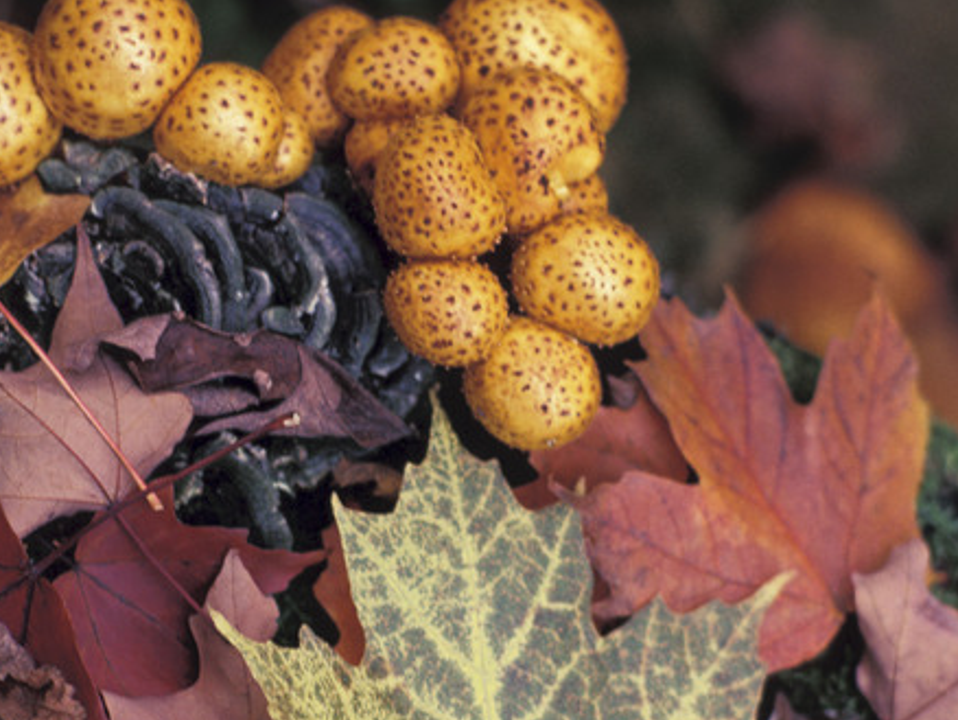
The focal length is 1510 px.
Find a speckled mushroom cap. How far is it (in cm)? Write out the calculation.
Pixel: (539, 38)
Endpoints: (449, 5), (626, 68)
Apparent size = sqrt((626 - 449)^2 + (68 - 5)^2) = 188 px
Real size: about 3.9 cm
Depth = focal length * real size / apparent size = 1510 * 3.9 / 188 = 31.3 cm
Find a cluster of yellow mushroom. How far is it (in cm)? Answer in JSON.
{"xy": [399, 138], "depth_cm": 29.6}
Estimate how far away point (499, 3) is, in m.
0.314
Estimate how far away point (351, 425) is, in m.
0.307
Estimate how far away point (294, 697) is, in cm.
26.4
